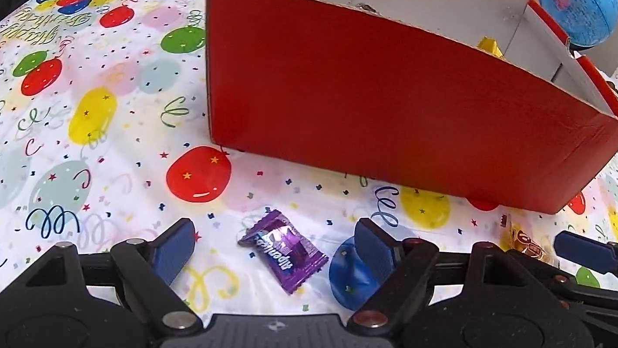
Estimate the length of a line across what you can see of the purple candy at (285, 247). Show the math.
Physical size: about 2.4 cm
Edges: (267, 266), (300, 233)
Size in pixels = sqrt((300 - 267)^2 + (266 - 233)^2) = 47 px
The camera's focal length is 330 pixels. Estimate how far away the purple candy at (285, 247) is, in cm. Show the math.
Distance = focal length * physical size / size in pixels = 330 * 2.4 / 47 = 16.9 cm
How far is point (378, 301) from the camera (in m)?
0.066
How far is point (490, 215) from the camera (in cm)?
18.5
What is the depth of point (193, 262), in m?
0.151
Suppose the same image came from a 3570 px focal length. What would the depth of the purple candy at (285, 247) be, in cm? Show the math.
Distance = focal length * physical size / size in pixels = 3570 * 2.4 / 47 = 182.3 cm
